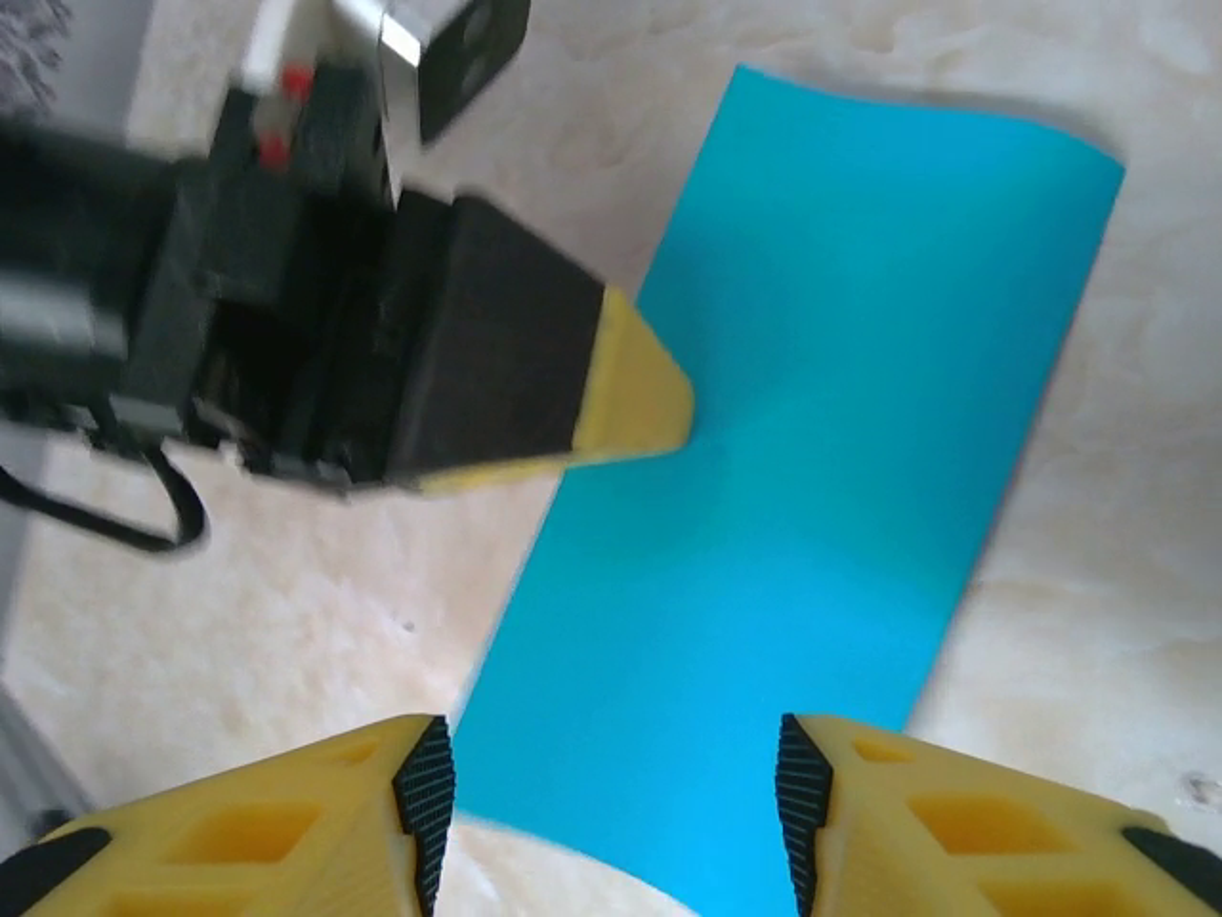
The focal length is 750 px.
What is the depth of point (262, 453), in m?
0.15
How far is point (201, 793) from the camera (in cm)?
7.0
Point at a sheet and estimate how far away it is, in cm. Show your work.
Location: (841, 480)
Edge pixels: (620, 867), (943, 112)
Apparent size = √((943 − 620)² + (867 − 112)²) = 821 px
True size ≈ 20.3 cm
Depth = focal length × true size / apparent size = 750 × 20.3 / 821 = 18.5 cm
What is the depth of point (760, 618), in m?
0.18
